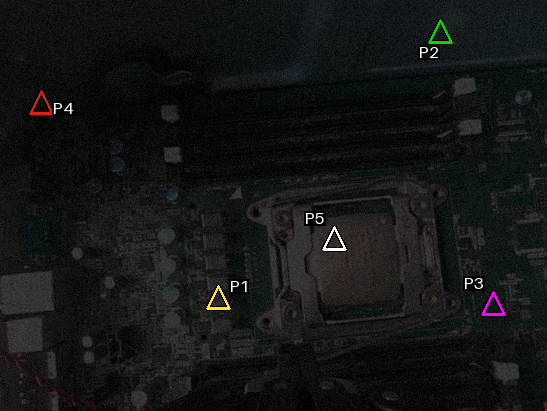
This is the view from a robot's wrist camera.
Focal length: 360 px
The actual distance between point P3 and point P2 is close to 13.3cm.
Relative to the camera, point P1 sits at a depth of 17.6cm.
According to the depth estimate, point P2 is 15.5cm from the camera.
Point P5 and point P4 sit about 16.1cm from each other.
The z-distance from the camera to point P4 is 18.0cm.
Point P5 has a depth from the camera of 17.7cm.
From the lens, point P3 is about 18.3cm away.
